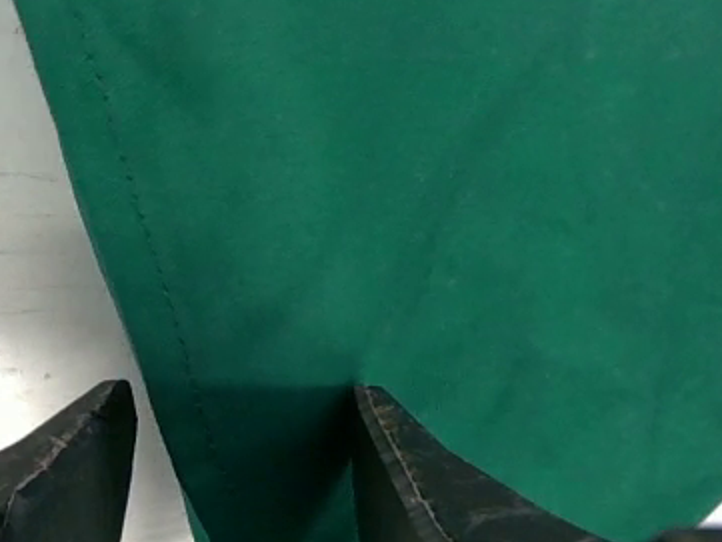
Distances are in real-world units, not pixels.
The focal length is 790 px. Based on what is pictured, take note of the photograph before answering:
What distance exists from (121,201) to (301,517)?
6.9 cm

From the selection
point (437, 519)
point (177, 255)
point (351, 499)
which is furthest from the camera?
point (351, 499)

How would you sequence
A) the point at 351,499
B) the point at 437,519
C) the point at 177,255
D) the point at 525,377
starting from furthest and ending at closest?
the point at 525,377
the point at 351,499
the point at 177,255
the point at 437,519

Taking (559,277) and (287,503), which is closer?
(287,503)

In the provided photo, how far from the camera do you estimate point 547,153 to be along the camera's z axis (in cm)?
19.5

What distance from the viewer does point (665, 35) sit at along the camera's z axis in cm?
21.3

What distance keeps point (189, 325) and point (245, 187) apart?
2.7cm

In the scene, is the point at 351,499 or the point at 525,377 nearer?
the point at 351,499

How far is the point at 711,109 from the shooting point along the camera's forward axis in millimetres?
231

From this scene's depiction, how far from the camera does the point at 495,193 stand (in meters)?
0.186

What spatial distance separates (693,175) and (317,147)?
0.412 feet

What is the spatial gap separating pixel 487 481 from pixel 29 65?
0.413 feet

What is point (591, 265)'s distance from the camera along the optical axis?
0.207 meters

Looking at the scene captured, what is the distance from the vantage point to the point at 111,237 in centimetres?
13.2

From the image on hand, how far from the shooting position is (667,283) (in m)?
0.227

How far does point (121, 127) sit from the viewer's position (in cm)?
13.1

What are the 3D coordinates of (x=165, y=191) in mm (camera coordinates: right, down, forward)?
(-34, -14, 135)

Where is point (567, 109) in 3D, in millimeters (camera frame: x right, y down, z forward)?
(49, -39, 197)

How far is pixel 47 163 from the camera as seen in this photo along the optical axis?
6.56 inches

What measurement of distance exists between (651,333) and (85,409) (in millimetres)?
160

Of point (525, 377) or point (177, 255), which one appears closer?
point (177, 255)

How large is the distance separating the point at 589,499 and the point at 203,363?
0.406 ft

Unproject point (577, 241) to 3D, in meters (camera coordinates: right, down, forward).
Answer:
(0.053, -0.007, 0.203)
